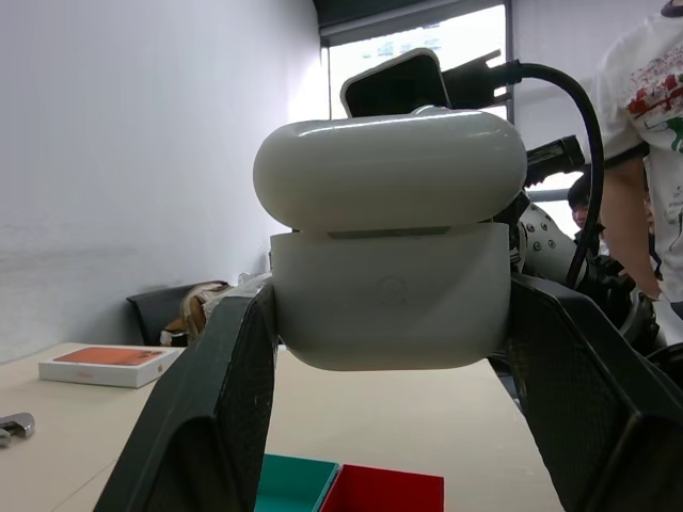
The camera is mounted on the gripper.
[request] Of the person at (657,138) and the white case at (388,251), which sits deeper in the scene?
[reply] The person
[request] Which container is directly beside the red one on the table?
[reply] A teal green container is next to the red one.
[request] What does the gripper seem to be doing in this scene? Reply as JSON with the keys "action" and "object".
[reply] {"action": "holding", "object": "white earbud case"}
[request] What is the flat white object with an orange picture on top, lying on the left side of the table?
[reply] It is a flat product box, like the packaging for a phone or tablet.
[request] Tell me the distance from the viewpoint to the spot at (566,282). A rough figure will do. Don't use digits.
[reply] Twenty-seven centimetres
